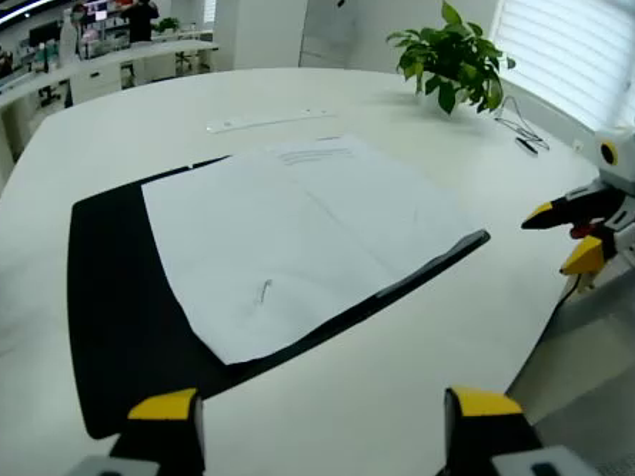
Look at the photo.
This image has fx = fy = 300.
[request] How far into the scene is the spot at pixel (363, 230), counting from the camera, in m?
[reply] 0.325 meters
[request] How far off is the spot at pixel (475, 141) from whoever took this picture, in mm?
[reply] 716 millimeters
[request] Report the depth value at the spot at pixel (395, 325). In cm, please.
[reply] 24.8 centimeters
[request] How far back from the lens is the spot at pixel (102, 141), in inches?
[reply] 18.4 inches
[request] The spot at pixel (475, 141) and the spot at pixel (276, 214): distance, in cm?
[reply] 65.9 centimeters
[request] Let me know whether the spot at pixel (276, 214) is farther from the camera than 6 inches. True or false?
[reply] true
